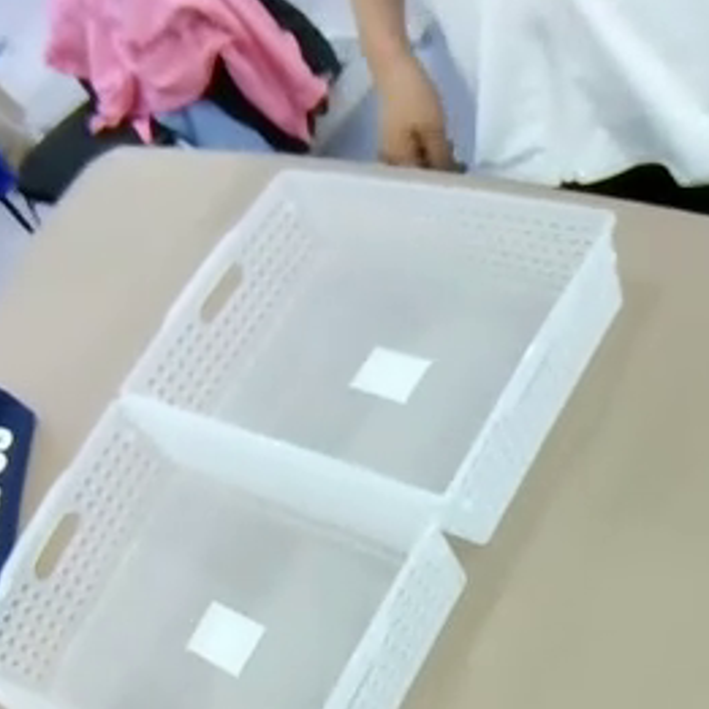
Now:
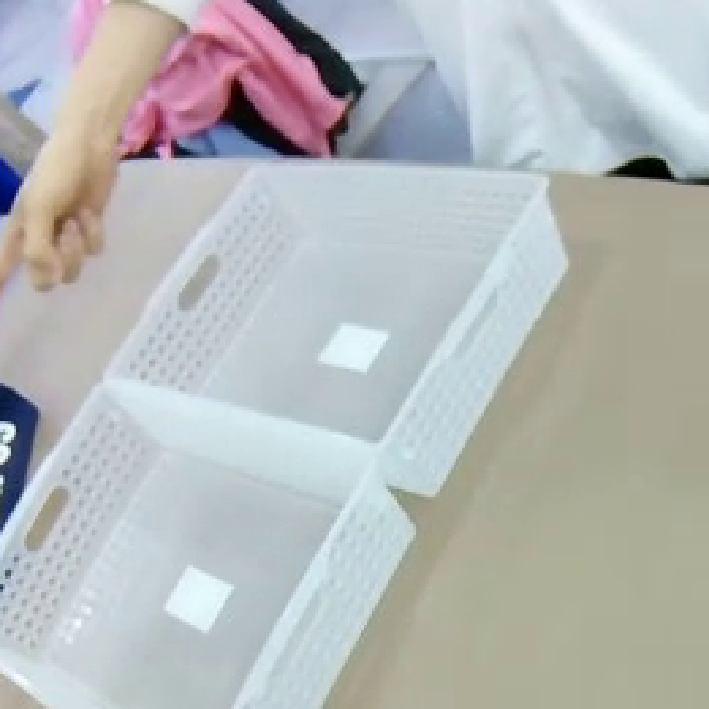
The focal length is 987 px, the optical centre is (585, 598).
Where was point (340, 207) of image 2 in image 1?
[374, 222]
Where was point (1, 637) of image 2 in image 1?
[7, 669]
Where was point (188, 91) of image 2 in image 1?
[170, 65]
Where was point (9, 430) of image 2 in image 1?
[5, 437]
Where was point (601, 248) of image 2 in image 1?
[656, 286]
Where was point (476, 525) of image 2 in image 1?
[533, 578]
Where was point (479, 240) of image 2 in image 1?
[527, 269]
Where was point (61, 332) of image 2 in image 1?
[56, 331]
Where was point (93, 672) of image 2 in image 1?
out of view
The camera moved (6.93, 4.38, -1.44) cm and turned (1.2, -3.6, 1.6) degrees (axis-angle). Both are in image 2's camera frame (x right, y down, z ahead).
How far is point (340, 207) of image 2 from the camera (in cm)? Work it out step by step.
Match in image 1: (374, 222)
Lens distortion: too large to triangulate
Depth: about 69.7 cm
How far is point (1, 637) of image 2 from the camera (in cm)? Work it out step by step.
Match in image 1: (7, 669)
Lens distortion: too large to triangulate
Depth: about 61.9 cm
